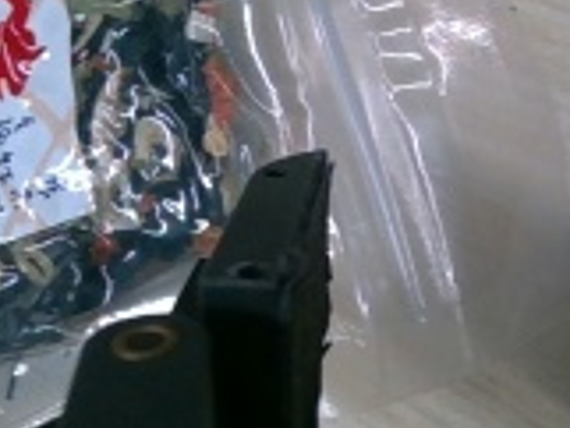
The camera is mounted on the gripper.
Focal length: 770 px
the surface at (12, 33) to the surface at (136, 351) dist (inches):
4
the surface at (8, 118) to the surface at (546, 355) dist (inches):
4
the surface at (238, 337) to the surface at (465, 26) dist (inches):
3
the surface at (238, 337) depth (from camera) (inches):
3
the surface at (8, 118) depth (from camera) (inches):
6
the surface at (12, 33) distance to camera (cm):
16
